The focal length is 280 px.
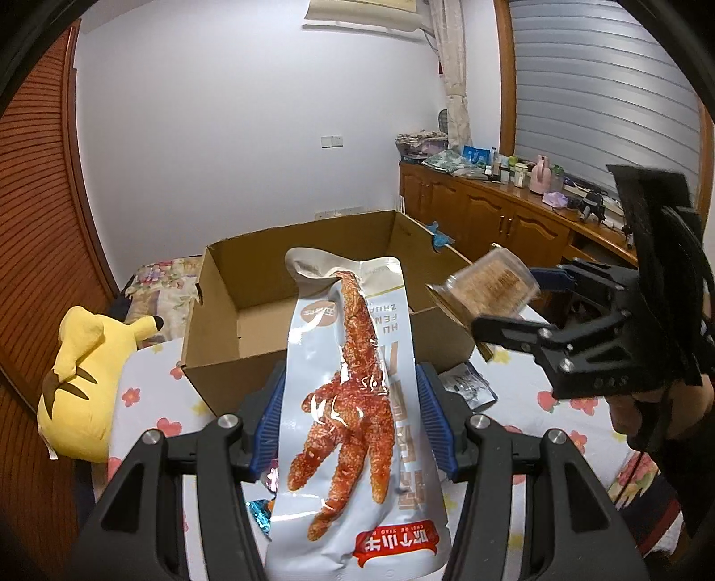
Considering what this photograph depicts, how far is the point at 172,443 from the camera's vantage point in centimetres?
6.2

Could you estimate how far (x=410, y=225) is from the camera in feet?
1.294

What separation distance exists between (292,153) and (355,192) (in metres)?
0.627

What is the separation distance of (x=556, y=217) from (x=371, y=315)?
4.354ft

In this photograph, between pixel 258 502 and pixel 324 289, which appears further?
pixel 258 502

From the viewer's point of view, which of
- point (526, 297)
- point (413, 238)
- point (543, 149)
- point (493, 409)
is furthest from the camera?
point (543, 149)

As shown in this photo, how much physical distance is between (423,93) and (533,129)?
1.012 meters

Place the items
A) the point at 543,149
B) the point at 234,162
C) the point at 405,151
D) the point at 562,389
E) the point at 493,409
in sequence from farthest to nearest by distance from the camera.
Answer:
1. the point at 405,151
2. the point at 234,162
3. the point at 543,149
4. the point at 493,409
5. the point at 562,389

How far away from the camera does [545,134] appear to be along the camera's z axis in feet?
3.998

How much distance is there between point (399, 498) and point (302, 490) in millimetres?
37

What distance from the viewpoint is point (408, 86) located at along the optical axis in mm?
1754

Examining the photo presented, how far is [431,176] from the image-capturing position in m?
1.809

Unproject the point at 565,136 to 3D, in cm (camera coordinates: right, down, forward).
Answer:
(128.5, -98.4, 109.3)

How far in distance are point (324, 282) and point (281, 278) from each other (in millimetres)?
300

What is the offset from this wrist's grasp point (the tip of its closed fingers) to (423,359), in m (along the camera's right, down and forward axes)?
(0.072, 0.032, 0.149)

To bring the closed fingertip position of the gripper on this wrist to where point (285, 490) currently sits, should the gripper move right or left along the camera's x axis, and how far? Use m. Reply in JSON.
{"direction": "left", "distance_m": 0.026}

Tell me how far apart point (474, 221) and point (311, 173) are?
1221 mm

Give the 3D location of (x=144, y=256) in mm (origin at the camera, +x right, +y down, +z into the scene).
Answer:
(-1629, -305, 1636)

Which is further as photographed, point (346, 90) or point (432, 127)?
point (432, 127)

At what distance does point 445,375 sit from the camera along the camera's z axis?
30.6 cm

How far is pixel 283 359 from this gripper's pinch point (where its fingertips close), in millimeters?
88

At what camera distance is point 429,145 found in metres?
1.825

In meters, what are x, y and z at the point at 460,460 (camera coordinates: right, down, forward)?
(0.029, 0.046, 0.063)

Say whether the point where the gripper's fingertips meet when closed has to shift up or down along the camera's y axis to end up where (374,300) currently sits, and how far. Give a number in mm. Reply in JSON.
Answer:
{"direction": "up", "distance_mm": 33}

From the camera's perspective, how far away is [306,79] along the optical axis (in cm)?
147.2

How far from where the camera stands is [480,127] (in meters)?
1.630
